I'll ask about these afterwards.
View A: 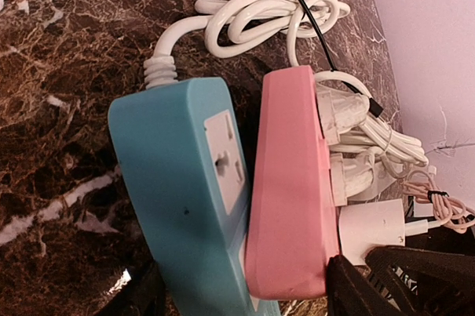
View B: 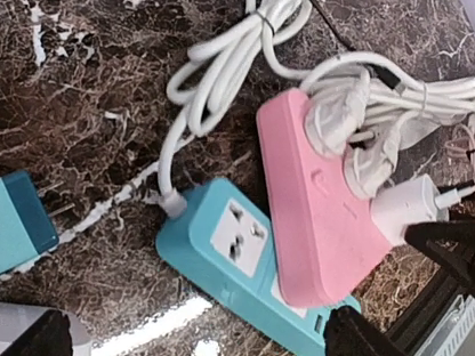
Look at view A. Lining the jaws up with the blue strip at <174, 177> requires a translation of 23 mm to the left and 42 mm up.
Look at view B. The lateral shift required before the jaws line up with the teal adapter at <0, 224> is 93 mm to the left.
